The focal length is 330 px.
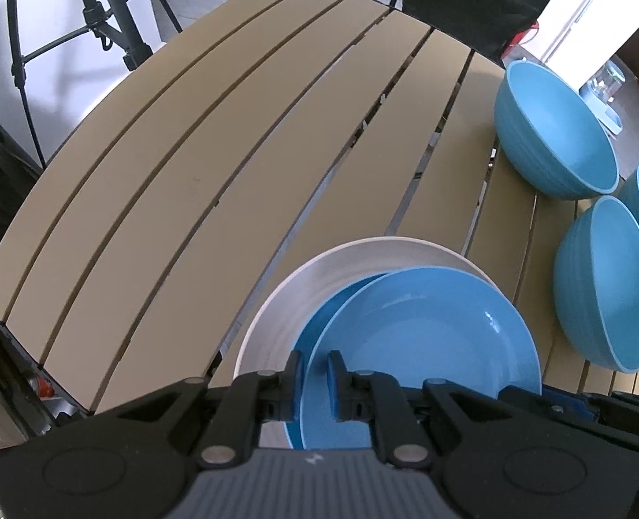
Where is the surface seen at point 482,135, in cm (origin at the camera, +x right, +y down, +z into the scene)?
(15.7, -12.2, 27.6)

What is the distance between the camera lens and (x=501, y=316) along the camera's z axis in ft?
0.556

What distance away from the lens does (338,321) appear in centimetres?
15.7

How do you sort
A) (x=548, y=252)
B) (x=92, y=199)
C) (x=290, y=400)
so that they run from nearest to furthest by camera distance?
(x=290, y=400) → (x=92, y=199) → (x=548, y=252)

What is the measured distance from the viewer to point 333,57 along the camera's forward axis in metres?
0.280

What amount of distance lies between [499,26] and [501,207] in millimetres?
625

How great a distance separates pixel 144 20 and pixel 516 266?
98.9 centimetres

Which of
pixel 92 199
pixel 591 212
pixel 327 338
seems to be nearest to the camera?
pixel 327 338

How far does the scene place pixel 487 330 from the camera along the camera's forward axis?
174mm

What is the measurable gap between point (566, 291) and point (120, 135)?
37.4 centimetres

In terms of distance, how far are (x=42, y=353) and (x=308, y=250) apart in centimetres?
21.4

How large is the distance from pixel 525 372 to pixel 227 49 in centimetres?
36.3

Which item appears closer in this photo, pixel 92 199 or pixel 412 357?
pixel 412 357

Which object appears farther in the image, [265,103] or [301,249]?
[265,103]

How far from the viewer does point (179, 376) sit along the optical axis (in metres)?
0.183

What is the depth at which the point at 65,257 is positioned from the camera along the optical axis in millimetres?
194

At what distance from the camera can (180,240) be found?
0.685 ft

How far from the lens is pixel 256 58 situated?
0.878 feet

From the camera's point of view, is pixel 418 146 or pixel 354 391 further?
pixel 418 146

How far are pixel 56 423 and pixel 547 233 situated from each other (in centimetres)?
71.3

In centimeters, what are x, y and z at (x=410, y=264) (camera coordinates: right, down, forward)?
(5.6, 0.3, 20.1)

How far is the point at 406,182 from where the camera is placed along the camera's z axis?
24.4 cm

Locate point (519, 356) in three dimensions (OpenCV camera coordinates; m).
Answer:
(0.119, 0.056, 0.164)
